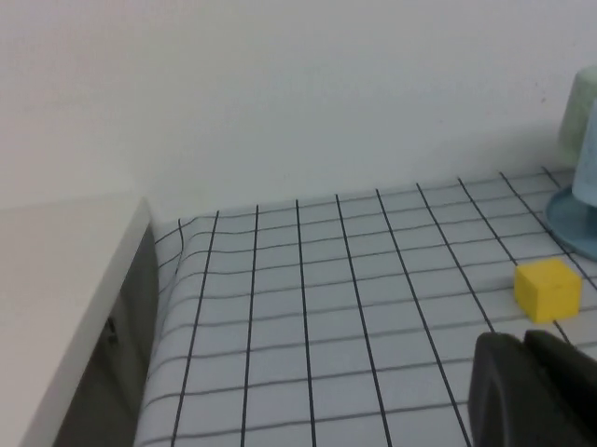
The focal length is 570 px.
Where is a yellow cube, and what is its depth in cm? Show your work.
Location: (548, 290)
Endpoints: (543, 260), (553, 321)
Apparent size = √((553 − 543)² + (321 − 260)²) = 62 px
Actual size ≈ 5.3 cm
Depth = focal length × actual size / apparent size = 570 × 5.3 / 62 = 48.7 cm
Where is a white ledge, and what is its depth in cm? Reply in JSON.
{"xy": [56, 280], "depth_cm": 59.7}
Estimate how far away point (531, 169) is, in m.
0.76
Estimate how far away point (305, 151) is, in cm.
72.9
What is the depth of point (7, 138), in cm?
69.5
